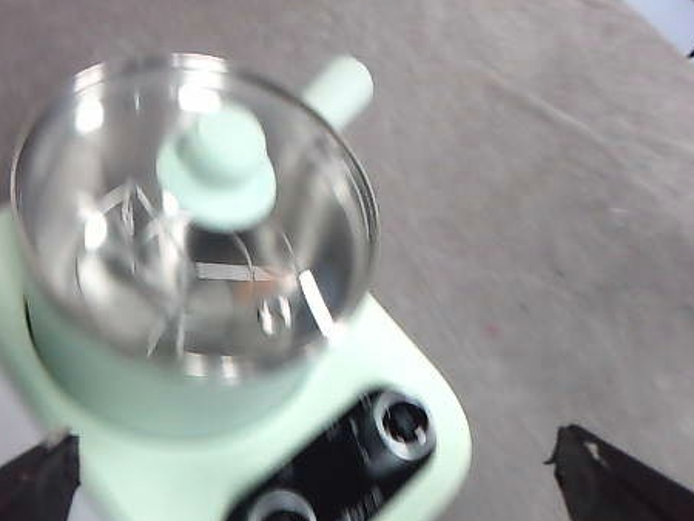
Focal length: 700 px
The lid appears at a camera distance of 275 mm.
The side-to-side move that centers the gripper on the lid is 50 mm left.
